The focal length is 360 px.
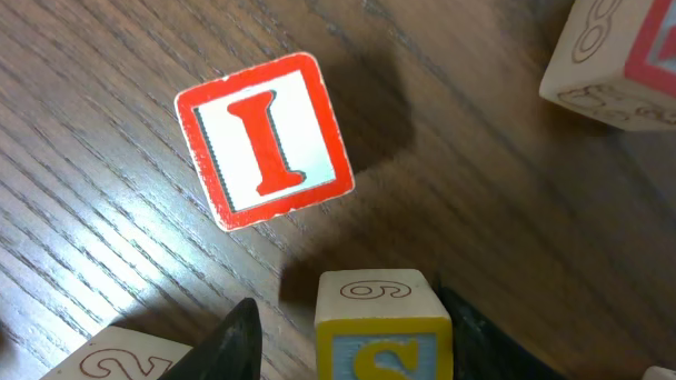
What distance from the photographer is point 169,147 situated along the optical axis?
102 mm

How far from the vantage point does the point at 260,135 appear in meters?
0.072

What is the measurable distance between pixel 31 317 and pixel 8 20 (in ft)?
0.279

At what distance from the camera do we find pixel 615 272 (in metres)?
0.107

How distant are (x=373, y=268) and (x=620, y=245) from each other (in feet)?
0.243

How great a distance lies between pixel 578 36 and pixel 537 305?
0.076 m

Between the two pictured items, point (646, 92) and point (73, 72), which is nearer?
point (646, 92)

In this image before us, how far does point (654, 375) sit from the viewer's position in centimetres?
10.8

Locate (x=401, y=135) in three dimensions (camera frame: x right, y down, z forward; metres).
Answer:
(0.018, -0.015, 0.102)

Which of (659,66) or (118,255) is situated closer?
(659,66)

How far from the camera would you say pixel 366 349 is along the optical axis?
0.076 meters

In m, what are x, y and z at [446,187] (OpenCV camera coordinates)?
(0.031, -0.001, 0.104)

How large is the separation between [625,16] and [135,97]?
12.0 centimetres

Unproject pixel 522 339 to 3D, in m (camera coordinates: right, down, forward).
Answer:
(0.057, 0.046, 0.110)

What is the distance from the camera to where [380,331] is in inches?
2.97

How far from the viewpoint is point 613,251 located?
4.19 inches

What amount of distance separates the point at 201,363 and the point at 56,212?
0.242 ft

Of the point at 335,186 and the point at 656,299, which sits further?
the point at 656,299

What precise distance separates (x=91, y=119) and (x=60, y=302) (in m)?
0.056

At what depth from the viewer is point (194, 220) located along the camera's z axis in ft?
0.342

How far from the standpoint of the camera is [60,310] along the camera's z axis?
107 millimetres
